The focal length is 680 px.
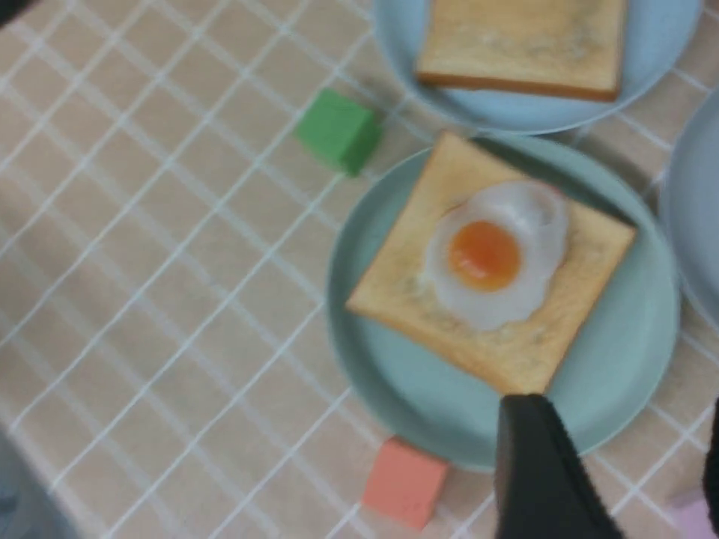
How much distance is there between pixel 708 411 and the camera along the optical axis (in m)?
0.352

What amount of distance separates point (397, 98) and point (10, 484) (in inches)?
15.39

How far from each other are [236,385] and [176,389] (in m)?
0.040

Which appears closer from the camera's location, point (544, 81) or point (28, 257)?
point (544, 81)

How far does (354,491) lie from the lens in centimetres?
38.3

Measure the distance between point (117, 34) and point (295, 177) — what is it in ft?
0.584

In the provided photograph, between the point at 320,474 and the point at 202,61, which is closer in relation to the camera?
the point at 320,474

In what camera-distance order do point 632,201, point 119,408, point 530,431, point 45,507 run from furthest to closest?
point 45,507 → point 119,408 → point 632,201 → point 530,431

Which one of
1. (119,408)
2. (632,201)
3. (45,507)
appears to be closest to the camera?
(632,201)

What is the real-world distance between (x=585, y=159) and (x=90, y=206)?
319 millimetres

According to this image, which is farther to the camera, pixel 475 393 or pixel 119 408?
pixel 119 408

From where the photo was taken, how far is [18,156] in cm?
48.5

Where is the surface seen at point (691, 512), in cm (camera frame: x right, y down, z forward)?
(16.6, 12.1, 33.9)

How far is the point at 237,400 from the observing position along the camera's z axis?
1.346 ft

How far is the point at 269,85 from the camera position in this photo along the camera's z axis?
450 millimetres

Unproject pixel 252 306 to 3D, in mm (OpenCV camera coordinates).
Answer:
(-66, 23, 421)

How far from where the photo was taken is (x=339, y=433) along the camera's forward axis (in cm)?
39.2

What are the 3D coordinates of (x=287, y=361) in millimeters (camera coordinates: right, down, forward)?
(-43, 56, 408)

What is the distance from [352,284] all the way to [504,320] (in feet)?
0.307

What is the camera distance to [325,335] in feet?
1.334

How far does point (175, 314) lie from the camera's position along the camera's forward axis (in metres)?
0.432

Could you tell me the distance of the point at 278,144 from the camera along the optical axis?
1.444ft

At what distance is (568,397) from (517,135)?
0.146 m
